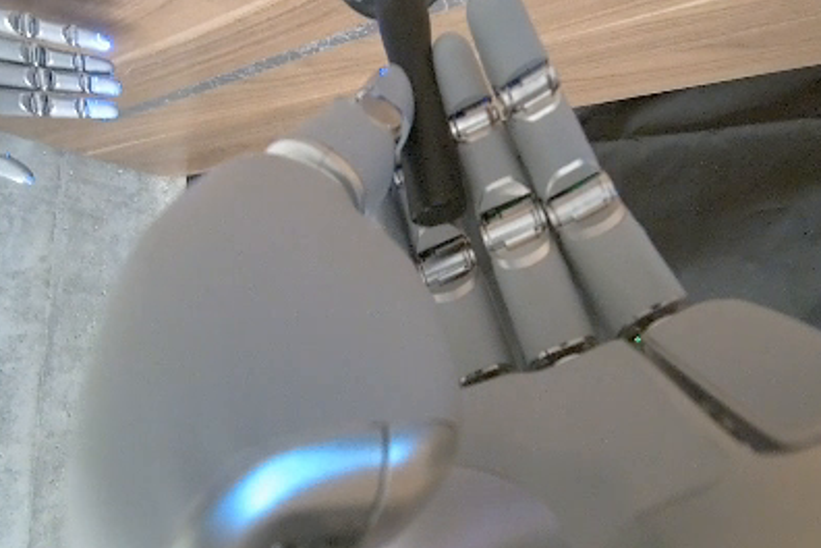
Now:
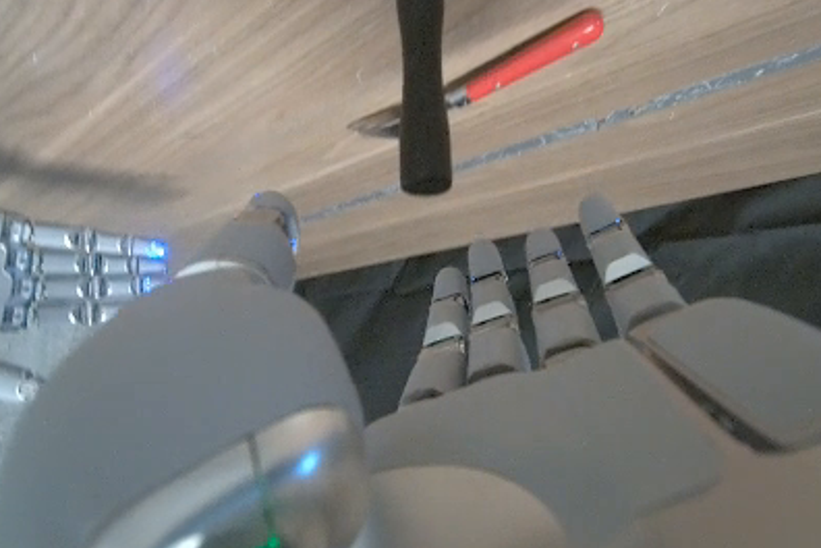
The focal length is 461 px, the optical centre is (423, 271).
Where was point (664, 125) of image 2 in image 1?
[553, 2]
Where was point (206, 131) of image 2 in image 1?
out of view
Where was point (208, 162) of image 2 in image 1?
out of view
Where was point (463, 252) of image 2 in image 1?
hidden
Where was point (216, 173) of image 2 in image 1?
out of view
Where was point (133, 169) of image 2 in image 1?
out of view
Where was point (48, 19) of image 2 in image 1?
out of view
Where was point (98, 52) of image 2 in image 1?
out of view
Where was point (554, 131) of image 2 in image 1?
out of view
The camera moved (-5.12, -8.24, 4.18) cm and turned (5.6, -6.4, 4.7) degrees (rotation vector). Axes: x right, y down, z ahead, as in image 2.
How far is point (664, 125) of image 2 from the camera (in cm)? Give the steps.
In image 1: (553, 2)
Lens distortion: small, but non-square pixels can throw off triangulation
Depth by eye ≈ 37.9 cm
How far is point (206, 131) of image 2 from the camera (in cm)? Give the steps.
In image 1: out of view, so can't triangulate
Depth by eye ≈ 36.3 cm
